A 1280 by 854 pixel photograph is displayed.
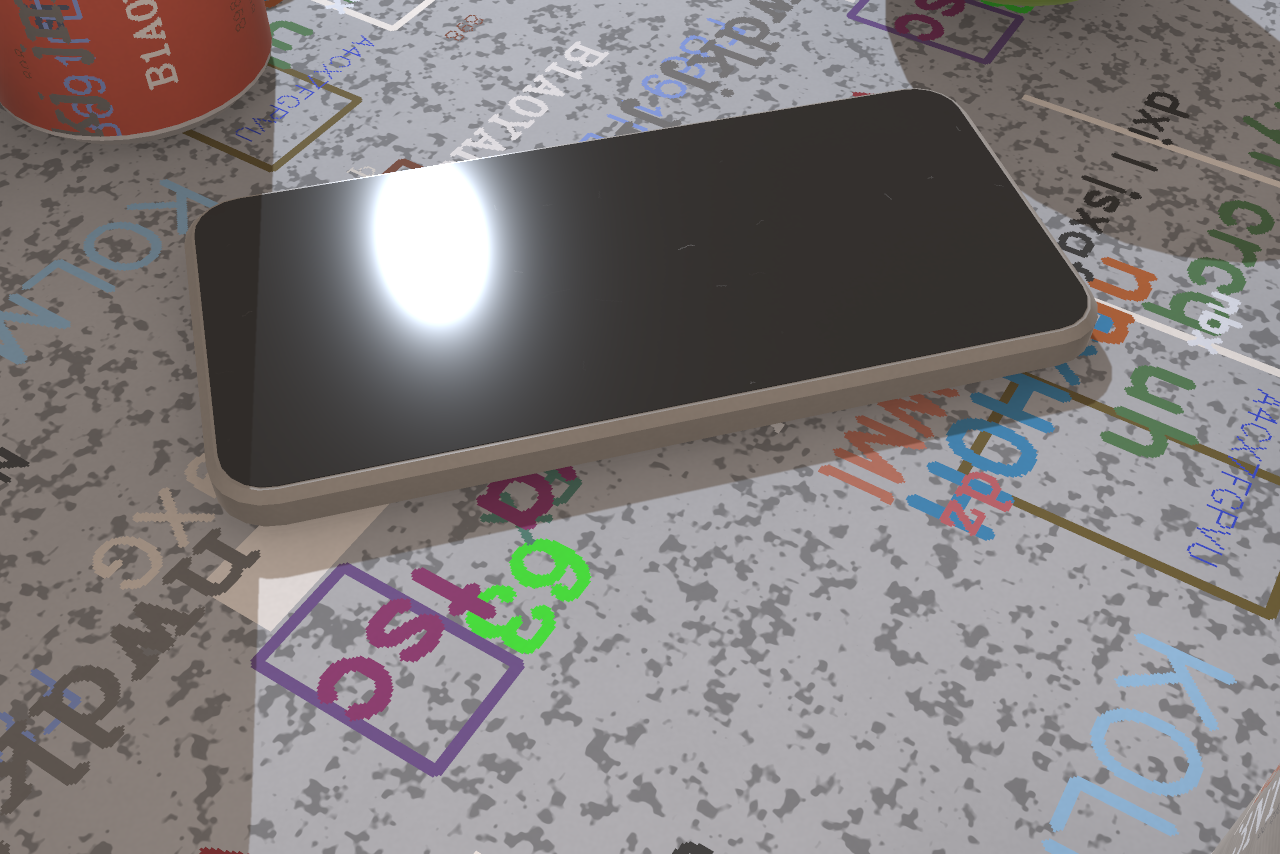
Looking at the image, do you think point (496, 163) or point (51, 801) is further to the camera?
point (496, 163)

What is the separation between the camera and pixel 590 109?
270 millimetres

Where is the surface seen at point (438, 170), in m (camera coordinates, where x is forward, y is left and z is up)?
(0.245, 0.035, 0.045)

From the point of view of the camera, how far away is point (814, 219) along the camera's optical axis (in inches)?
9.35

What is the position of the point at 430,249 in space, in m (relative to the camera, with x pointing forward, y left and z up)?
(0.232, 0.035, 0.029)

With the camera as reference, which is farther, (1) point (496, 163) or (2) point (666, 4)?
(2) point (666, 4)

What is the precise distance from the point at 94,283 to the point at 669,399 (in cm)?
10.2

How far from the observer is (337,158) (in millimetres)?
260

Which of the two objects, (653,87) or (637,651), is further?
(653,87)

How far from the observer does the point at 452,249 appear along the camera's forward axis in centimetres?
23.2

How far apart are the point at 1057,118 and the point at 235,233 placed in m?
0.155

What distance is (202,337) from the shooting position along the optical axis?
218 millimetres

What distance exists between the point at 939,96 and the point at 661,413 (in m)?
0.094

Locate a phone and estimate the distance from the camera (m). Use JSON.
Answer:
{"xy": [611, 300], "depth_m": 0.224}

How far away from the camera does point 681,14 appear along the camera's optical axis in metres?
0.292

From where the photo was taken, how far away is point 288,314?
0.221m

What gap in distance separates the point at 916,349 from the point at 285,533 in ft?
0.326

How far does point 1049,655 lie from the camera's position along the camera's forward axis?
0.192 metres
